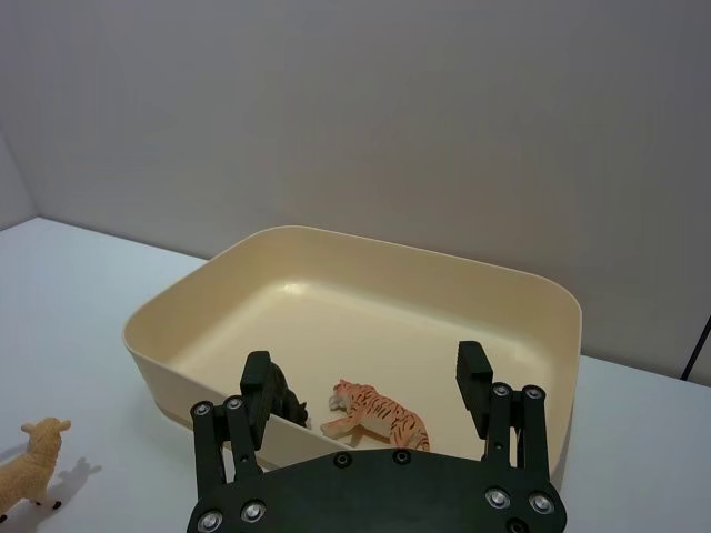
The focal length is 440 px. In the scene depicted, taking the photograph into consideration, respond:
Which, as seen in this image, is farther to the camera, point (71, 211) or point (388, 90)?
point (71, 211)

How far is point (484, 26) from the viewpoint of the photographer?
35.3 centimetres

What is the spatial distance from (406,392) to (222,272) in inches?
9.34

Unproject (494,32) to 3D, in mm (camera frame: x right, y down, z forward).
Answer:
(112, -191, 352)

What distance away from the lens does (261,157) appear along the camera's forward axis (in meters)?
0.51

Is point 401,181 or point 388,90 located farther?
point 401,181

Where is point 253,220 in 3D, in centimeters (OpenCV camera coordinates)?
(-13.4, -6.0, 56.4)

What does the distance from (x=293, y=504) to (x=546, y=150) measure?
365mm

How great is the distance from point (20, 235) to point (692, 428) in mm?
930

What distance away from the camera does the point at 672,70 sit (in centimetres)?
31.8

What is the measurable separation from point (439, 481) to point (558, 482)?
10.97 inches

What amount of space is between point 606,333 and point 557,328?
0.228 feet

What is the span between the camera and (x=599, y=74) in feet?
1.11

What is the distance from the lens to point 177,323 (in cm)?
43.9

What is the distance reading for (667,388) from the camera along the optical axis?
15.68 inches

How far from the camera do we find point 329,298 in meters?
0.53

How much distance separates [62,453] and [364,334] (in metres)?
0.29

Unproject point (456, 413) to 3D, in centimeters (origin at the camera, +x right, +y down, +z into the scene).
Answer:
(8.7, 13.0, 38.6)

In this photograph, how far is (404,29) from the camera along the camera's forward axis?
1.245 ft

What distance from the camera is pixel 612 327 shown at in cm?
42.9

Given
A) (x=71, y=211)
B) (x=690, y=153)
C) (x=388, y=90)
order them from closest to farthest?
(x=690, y=153) → (x=388, y=90) → (x=71, y=211)

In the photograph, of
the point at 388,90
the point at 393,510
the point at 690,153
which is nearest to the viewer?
the point at 393,510

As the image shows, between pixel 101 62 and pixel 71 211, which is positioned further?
pixel 71 211
